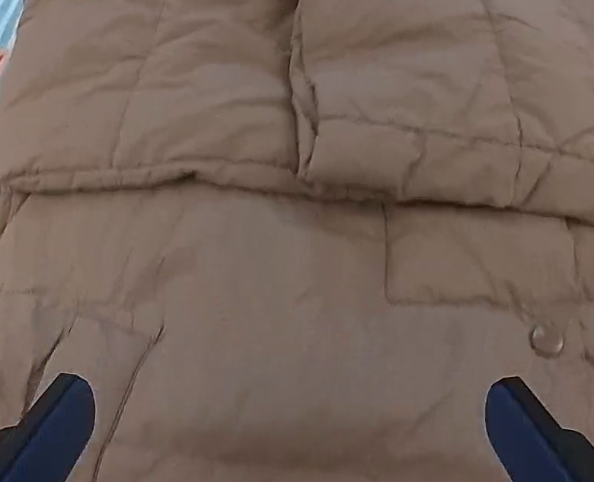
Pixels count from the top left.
Input: Estimate depth: the spot at pixel (x=266, y=419).
A) 1.6 inches
B) 6.0 inches
C) 11.7 inches
D) 3.1 inches
Output: B) 6.0 inches
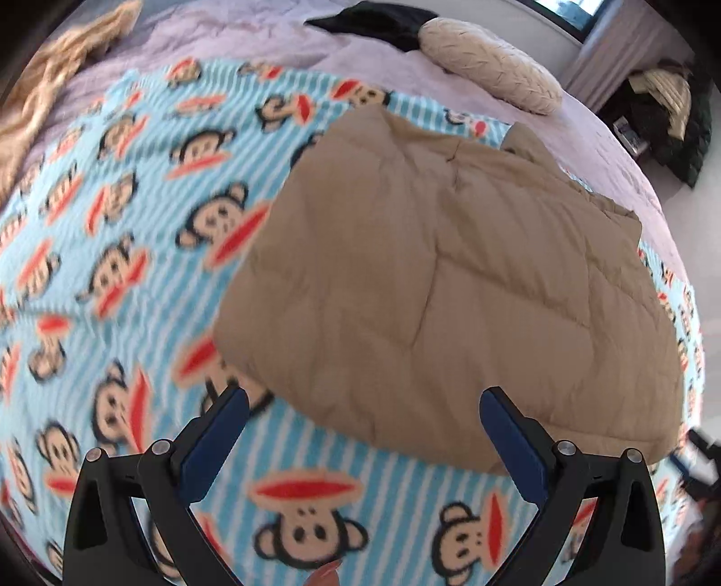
Input: Estimate depth: the spot at pixel (x=223, y=136).
A) 34.8 inches
B) 9.2 inches
C) 67.7 inches
D) 17.9 inches
Output: B) 9.2 inches
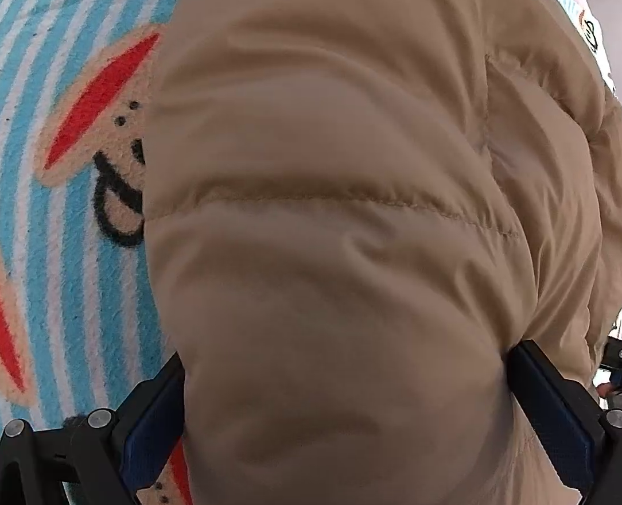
Input: Estimate depth: the spot at pixel (x=475, y=346).
A) 3.2 inches
B) 1.8 inches
Output: A) 3.2 inches
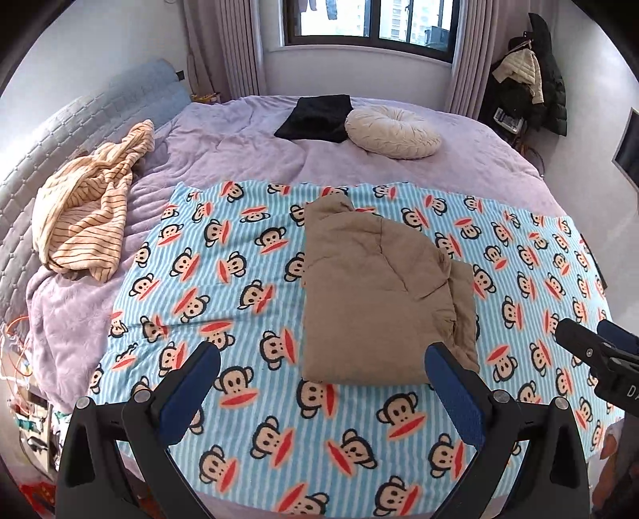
Input: Estimate depth: the spot at pixel (x=296, y=69).
A) 117.9 inches
B) 55.1 inches
Output: B) 55.1 inches
